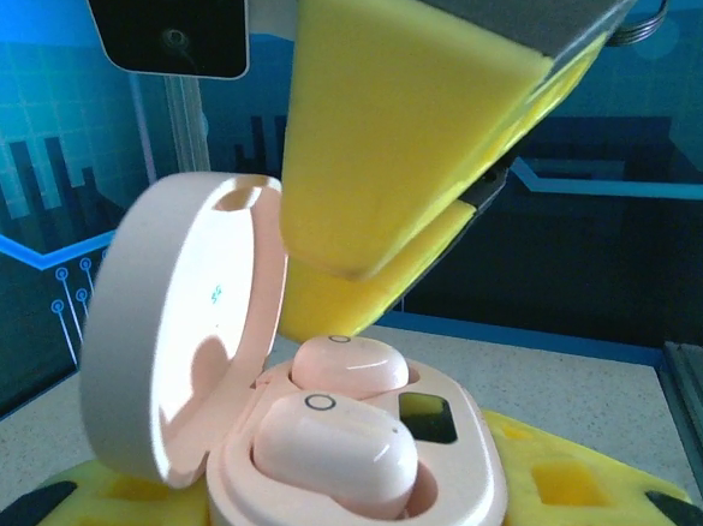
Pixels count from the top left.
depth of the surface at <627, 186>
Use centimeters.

57.7 cm

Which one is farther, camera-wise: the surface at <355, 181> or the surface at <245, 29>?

The surface at <245, 29>

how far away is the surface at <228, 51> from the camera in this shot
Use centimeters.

14.1 cm

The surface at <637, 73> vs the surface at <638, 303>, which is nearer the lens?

The surface at <637, 73>

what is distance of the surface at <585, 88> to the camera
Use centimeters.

55.9 cm

